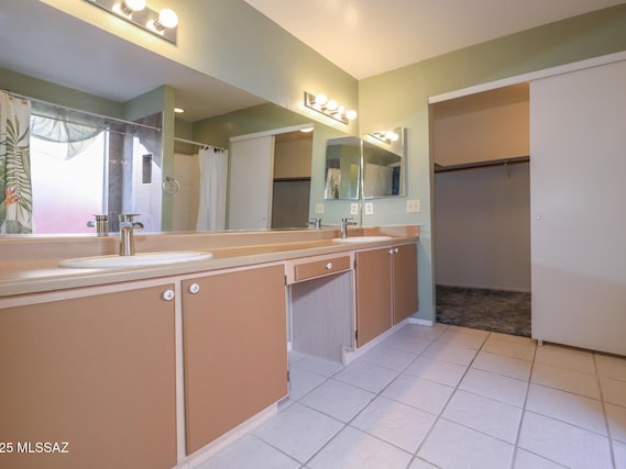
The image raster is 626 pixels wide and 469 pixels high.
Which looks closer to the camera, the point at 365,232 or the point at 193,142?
the point at 193,142

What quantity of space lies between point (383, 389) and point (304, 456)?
0.63m

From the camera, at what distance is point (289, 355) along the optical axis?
220 centimetres

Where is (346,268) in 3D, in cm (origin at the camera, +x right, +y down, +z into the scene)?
(20, 21, 187)

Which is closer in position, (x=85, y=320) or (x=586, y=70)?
(x=85, y=320)

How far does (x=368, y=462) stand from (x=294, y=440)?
31 cm

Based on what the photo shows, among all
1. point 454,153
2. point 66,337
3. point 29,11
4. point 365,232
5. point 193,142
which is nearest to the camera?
point 66,337

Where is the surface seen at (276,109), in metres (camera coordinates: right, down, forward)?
(-0.25, -0.87, 2.18)

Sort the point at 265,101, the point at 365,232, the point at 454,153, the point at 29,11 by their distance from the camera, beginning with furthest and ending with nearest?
1. the point at 454,153
2. the point at 365,232
3. the point at 265,101
4. the point at 29,11

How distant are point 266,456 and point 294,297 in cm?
110

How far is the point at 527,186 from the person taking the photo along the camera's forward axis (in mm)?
3705

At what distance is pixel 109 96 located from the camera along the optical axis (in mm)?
1393

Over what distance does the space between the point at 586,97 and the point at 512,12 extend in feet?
2.48

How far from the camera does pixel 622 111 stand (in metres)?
1.91

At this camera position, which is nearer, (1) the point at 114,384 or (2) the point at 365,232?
(1) the point at 114,384

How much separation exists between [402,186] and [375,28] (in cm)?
124

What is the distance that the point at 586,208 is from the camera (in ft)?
6.64

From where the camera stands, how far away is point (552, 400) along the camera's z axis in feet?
4.98

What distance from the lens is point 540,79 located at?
2.18 metres

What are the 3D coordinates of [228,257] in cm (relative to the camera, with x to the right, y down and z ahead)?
(-33, 9, 124)

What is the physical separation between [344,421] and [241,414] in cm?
48

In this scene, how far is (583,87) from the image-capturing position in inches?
79.7

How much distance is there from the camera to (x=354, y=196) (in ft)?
9.67
